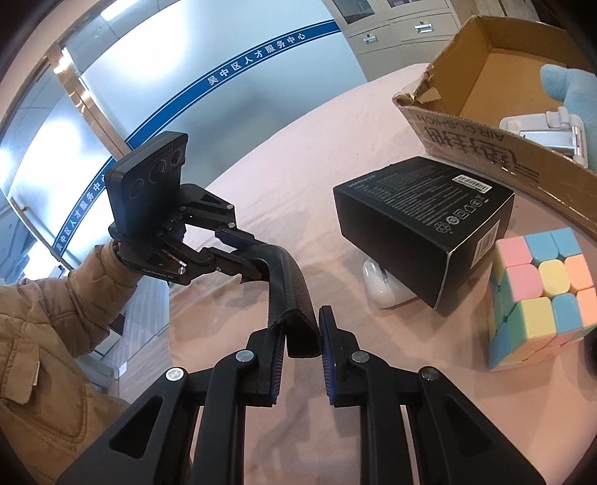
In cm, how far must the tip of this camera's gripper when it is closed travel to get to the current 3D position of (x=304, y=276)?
8.8

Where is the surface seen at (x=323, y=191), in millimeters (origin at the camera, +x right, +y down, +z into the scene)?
(32, -82, 297)

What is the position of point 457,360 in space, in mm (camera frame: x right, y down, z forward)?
(96, 64, 104)

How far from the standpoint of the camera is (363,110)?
45.5 cm

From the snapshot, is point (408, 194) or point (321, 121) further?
point (321, 121)

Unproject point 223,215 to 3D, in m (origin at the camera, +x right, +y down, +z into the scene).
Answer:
(-0.082, -0.041, 0.242)

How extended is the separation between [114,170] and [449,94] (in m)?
0.392

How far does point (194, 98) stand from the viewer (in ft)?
3.133

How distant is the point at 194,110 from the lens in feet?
3.310

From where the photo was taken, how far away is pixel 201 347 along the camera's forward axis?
0.219 meters

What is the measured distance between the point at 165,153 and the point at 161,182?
0.031 metres

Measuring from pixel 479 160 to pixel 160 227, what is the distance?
31.1 cm

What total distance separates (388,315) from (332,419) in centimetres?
8.2

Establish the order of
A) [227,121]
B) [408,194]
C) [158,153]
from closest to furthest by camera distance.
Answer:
1. [408,194]
2. [158,153]
3. [227,121]

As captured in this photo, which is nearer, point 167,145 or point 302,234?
point 167,145

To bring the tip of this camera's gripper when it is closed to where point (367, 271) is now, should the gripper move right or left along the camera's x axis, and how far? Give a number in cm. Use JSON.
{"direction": "right", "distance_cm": 4.9}

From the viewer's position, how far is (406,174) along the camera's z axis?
0.476 ft

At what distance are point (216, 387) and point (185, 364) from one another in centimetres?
19.9

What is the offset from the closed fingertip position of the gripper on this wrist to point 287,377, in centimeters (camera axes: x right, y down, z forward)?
(-0.9, 5.6, 2.5)

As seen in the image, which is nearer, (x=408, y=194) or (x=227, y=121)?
(x=408, y=194)

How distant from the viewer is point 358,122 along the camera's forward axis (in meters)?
0.413

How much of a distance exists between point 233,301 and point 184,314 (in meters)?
0.094

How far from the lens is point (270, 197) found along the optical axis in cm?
36.5

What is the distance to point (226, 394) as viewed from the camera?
0.198 ft

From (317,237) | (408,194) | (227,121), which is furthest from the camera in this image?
(227,121)

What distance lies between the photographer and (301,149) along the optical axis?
451 mm

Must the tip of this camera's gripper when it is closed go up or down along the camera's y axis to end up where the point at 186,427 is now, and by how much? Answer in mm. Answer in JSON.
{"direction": "down", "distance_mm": 20}
